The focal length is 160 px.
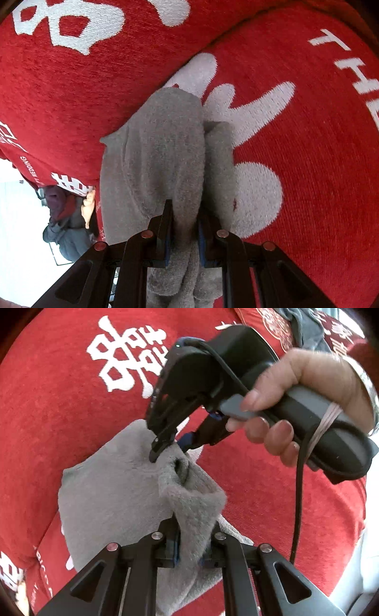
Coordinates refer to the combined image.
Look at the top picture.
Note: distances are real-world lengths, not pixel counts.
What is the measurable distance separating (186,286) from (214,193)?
77 mm

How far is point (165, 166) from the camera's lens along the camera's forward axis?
12.4 cm

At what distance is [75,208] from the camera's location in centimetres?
76.4

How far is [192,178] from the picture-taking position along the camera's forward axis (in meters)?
0.098

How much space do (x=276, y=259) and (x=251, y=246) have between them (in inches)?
0.68

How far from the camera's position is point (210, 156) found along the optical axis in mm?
112

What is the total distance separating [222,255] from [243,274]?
18 mm

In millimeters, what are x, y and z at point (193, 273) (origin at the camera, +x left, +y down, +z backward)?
(-4, 84, -85)

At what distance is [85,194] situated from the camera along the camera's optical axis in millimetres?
708

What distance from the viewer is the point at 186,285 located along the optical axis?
0.276 feet

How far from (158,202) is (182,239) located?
0.047 metres

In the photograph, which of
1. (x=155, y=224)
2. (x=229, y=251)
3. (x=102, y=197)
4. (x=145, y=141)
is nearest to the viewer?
(x=229, y=251)

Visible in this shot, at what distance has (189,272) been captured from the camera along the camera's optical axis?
86 mm

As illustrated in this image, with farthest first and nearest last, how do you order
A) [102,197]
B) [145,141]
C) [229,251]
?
1. [102,197]
2. [145,141]
3. [229,251]

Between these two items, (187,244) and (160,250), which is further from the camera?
(187,244)

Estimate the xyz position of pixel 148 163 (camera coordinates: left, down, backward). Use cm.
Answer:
(3.7, 0.8, -13.7)

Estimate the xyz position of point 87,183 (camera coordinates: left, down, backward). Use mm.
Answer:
(430, 119, -542)

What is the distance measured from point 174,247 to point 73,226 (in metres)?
1.070

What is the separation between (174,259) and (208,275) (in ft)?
0.112

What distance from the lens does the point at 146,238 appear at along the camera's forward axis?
0.068 m

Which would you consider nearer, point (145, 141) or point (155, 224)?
point (155, 224)

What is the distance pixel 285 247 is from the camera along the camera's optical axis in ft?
0.243

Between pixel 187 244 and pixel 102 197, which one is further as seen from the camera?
pixel 102 197
